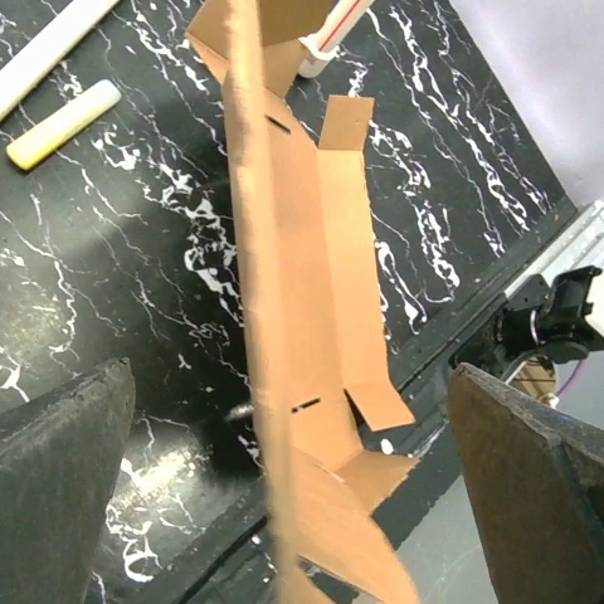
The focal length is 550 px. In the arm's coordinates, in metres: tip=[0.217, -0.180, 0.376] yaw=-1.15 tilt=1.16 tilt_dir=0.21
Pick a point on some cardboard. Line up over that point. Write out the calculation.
Cardboard: pixel (301, 201)
Spot straight below the gripper: (105, 414)
Gap right in the picture ≈ 0.160 m
Gap up in the picture ≈ 0.205 m
Picture right, in the arm's axes = (cos(yaw), sin(yaw)) = (cos(-1.15), sin(-1.15)) = (0.408, -0.913)
Picture up, in the arm's axes = (-sin(yaw), cos(yaw)) = (0.913, 0.408)
Move = gap right * picture right + gap up * picture up = 0.160 * (0.408, -0.913) + 0.205 * (0.913, 0.408) = (0.252, -0.062) m
New position = tip + move = (0.217, -0.180) + (0.252, -0.062) = (0.469, -0.242) m
Length of the move = sqrt(0.252^2 + (-0.062)^2) = 0.260 m
Lined up before moving (within 0.02 m)? 0.260 >= 0.02, so no
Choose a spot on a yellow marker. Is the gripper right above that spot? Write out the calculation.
Yellow marker: pixel (38, 144)
Spot straight below the gripper: (105, 414)
Gap right in the picture ≈ -0.076 m
Gap up in the picture ≈ 0.224 m
Picture right, in the arm's axes = (cos(yaw), sin(yaw)) = (cos(-1.15), sin(-1.15)) = (0.408, -0.913)
Picture up, in the arm's axes = (-sin(yaw), cos(yaw)) = (0.913, 0.408)
Move = gap right * picture right + gap up * picture up = -0.076 * (0.408, -0.913) + 0.224 * (0.913, 0.408) = (0.174, 0.161) m
New position = tip + move = (0.217, -0.180) + (0.174, 0.161) = (0.391, -0.019) m
Length of the move = sqrt(0.174^2 + 0.161^2) = 0.237 m
Lined up (within 0.02 m)? 0.237 >= 0.02, so no
